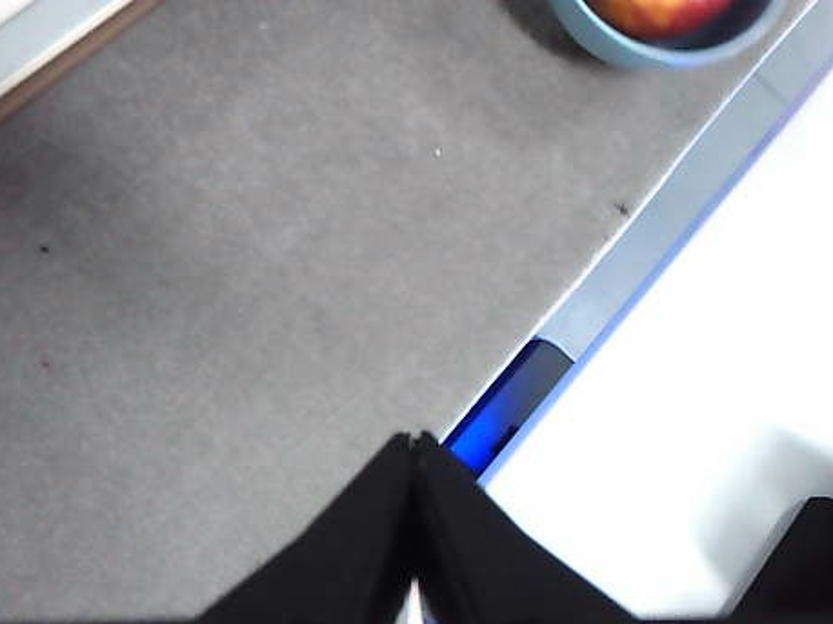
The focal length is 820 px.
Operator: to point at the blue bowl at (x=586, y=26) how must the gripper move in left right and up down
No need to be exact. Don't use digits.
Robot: Right eight centimetres; up five centimetres
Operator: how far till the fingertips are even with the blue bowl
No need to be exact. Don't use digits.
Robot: Thirty-one centimetres
